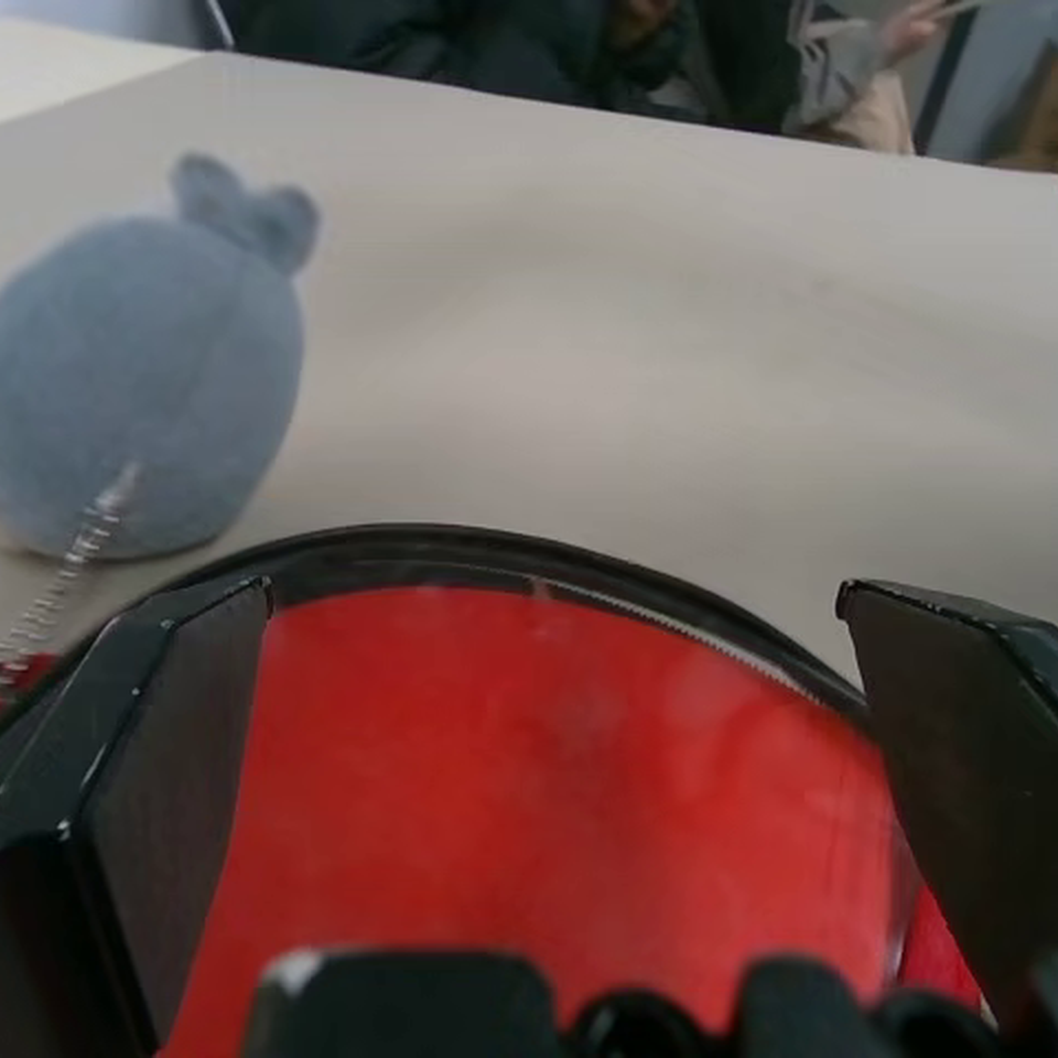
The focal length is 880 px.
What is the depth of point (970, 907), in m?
0.08
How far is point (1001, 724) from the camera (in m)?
0.07
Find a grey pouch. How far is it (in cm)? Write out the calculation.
Position in the image: (122, 417)
Edge pixels: (55, 557), (203, 155)
Apparent span = √((203 − 55)² + (557 − 155)²) = 428 px
True span ≈ 10.2 cm
Depth = focal length × true span ÷ apparent span = 880 × 10.2 ÷ 428 = 21.0 cm
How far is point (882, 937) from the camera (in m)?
0.15
